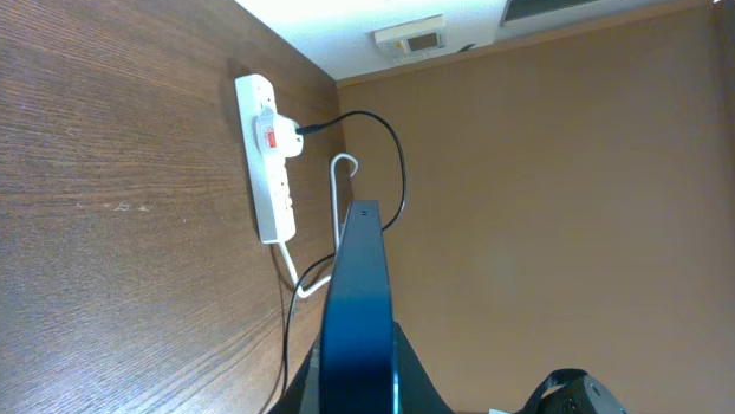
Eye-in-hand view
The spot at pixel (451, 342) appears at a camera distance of 34 inches.
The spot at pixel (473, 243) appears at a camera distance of 33 inches.
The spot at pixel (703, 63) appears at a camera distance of 29 inches.
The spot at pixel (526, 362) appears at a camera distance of 33 inches.
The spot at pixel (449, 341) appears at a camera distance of 34 inches.
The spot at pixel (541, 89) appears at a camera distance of 32 inches.
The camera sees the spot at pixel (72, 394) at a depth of 9 inches.
